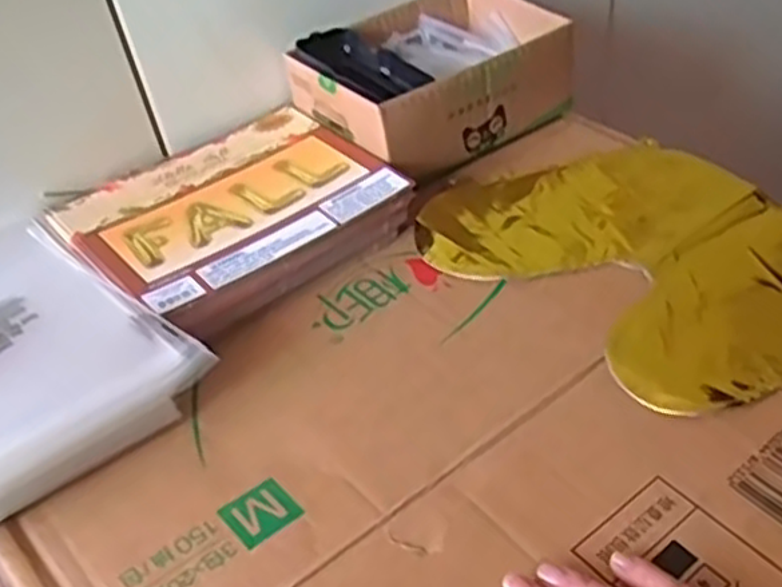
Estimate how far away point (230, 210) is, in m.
0.566
